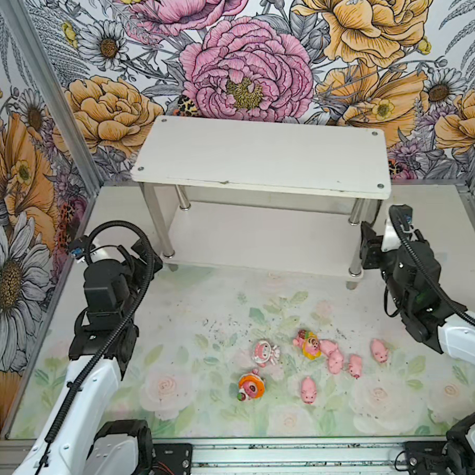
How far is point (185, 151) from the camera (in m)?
0.811
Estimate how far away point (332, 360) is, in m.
0.853
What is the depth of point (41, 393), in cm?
83.0
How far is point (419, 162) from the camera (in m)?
1.231
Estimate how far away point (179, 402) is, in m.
0.826
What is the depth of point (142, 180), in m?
0.772
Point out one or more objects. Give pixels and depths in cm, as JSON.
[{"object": "pink pig toy", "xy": [378, 349], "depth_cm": 88.3}, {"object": "pink pig toy front", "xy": [309, 390], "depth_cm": 82.3}, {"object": "pink pig toy left pair", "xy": [335, 360], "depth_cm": 85.3}, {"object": "pink pig toy", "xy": [356, 362], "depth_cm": 87.7}]
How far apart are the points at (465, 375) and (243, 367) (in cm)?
48.6
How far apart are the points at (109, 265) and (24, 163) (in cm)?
46.1
